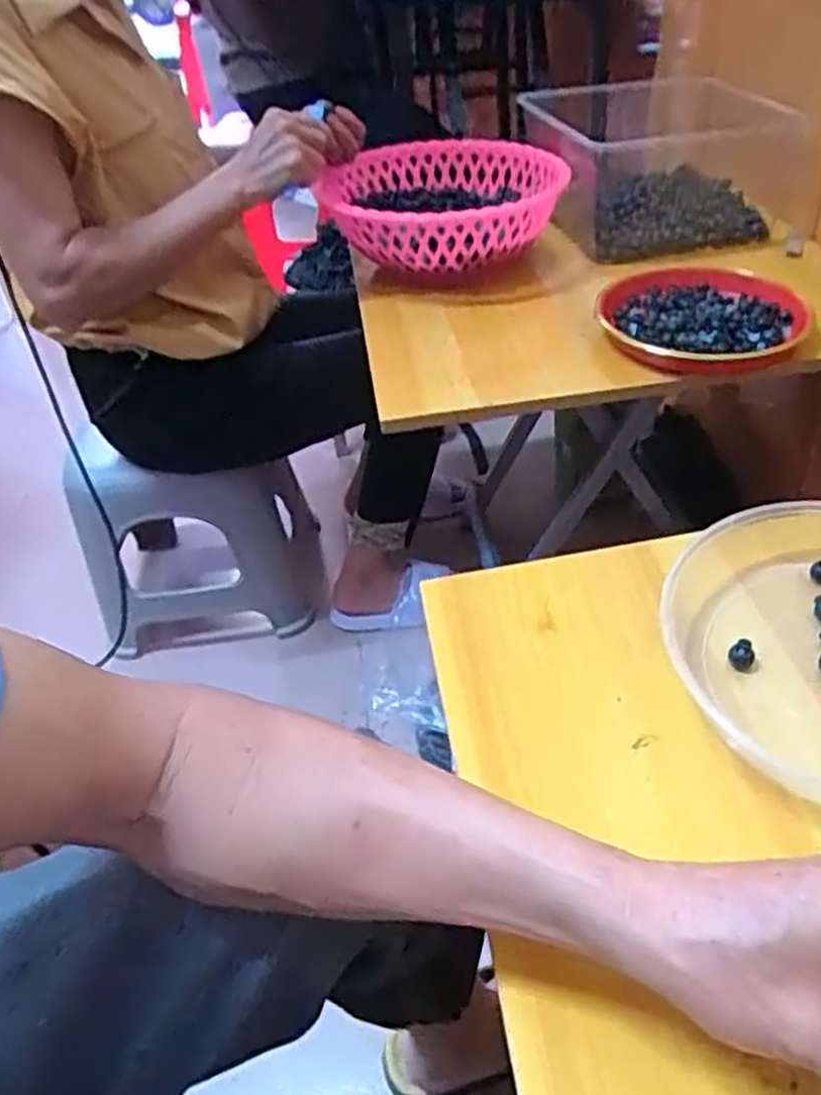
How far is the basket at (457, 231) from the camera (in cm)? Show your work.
Edge pixels: (312, 188), (567, 188)
True size: about 31.4 cm
Apparent size = 567 - 312 = 255 px
Focal length: about 780 px
Depth = focal length * true size / apparent size = 780 * 31.4 / 255 = 96.0 cm
